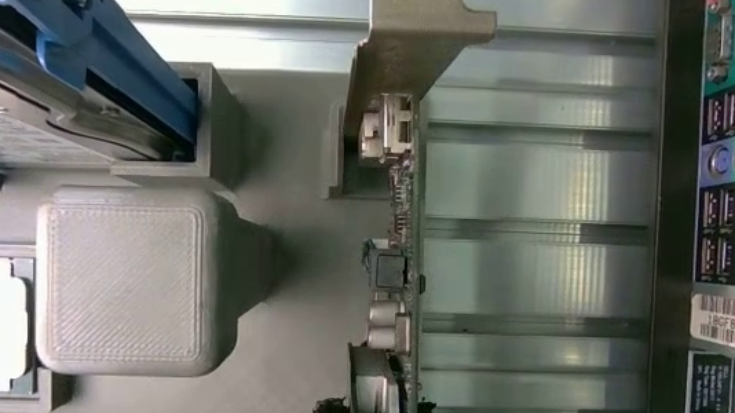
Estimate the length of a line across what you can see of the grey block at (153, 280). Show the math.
Actual size ≈ 2.8 cm
Endpoints: (153, 189), (153, 376)
Apparent size = 376 - 189 = 187 px
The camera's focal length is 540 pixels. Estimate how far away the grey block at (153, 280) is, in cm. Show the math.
Distance from the camera = focal length × actual size / apparent size = 540 × 2.8 / 187 = 8.1 cm
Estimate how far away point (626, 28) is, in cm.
22.2
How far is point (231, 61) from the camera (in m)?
0.22
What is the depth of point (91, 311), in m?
0.08
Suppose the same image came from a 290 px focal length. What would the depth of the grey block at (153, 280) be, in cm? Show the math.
Distance from the camera = focal length × actual size / apparent size = 290 × 2.8 / 187 = 4.3 cm
